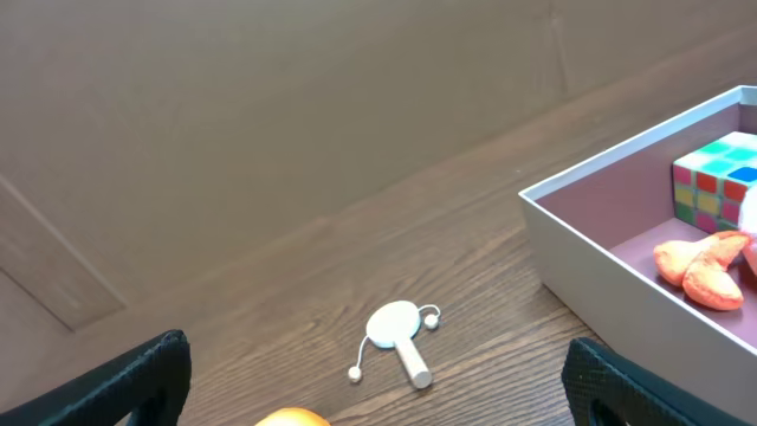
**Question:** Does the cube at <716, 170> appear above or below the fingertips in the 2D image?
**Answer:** The cube at <716, 170> appears above the fingertips in the 2D image.

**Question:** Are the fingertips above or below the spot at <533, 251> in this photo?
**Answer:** The fingertips appear below the spot at <533, 251> in the photo.

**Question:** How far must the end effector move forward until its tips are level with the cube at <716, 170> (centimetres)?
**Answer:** Something like 18.8 centimeters.

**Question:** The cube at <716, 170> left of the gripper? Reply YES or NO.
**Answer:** NO

